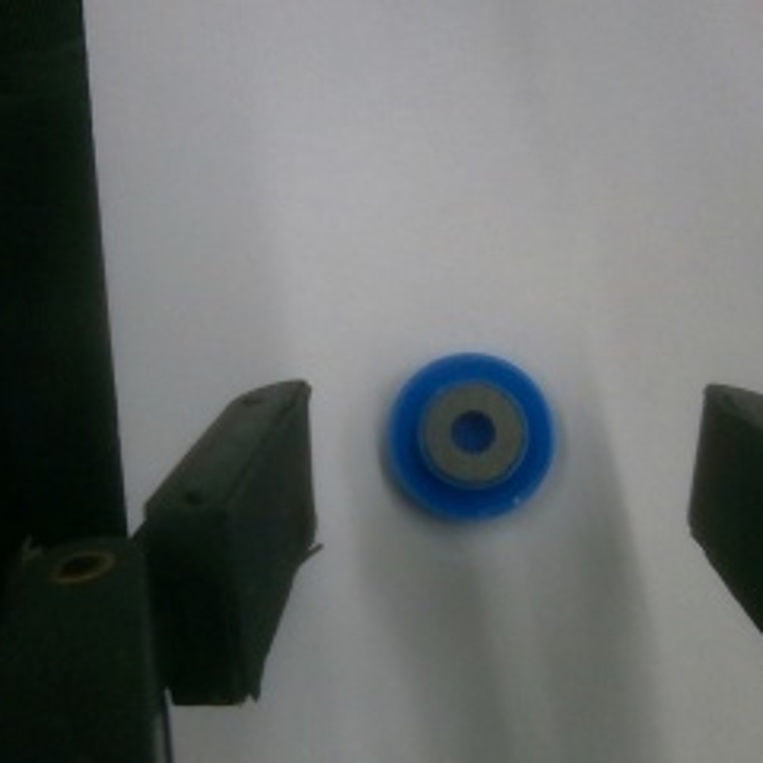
the small blue disc, width
Answer in centimeters. A rough figure will do.
=> 3 cm
